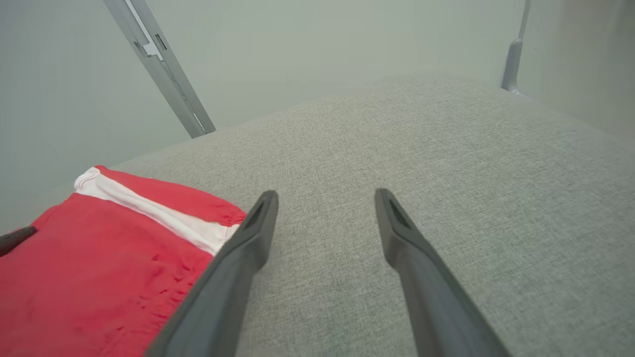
Give me the depth of the point at (257,179). (Unit: mm) Digits only.
242

quick q: the point at (217,82) under 460 millimeters from the cam? True or false?
false

Which one is less deep in the scene, the point at (431,206) or the point at (213,276)?
point at (213,276)

Given the point at (492,237) and the point at (418,92), return the one farther from the camera.
point at (418,92)

How far do you reckon the point at (418,92) is from the point at (213,276)? (Unit: mm) Digits only.
326

For this image, determine the depth of the point at (425,331). (Unit: mm) Digits only.
60

